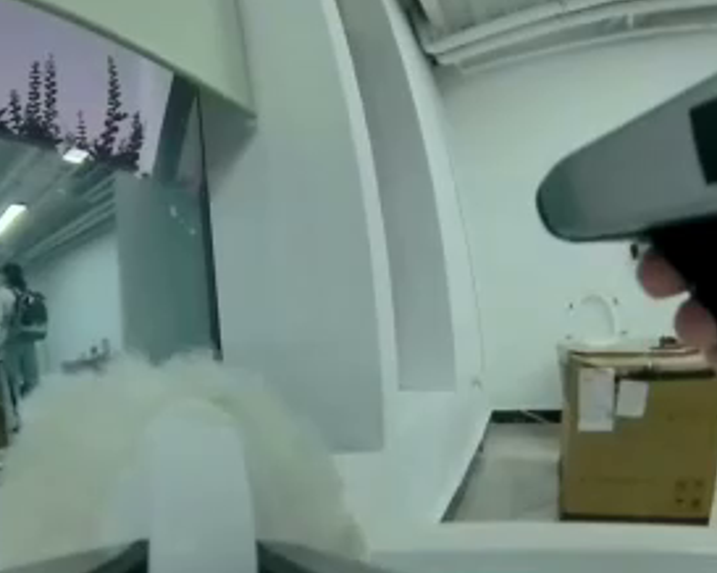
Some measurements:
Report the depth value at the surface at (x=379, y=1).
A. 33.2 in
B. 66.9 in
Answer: B
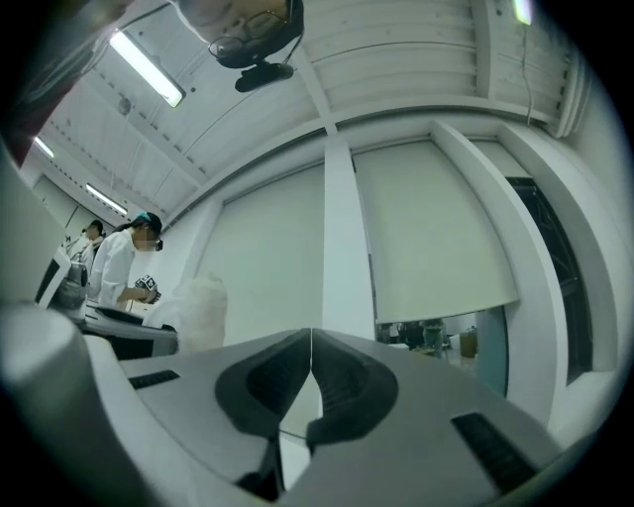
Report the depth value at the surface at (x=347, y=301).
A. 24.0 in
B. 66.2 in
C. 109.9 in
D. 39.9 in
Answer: A
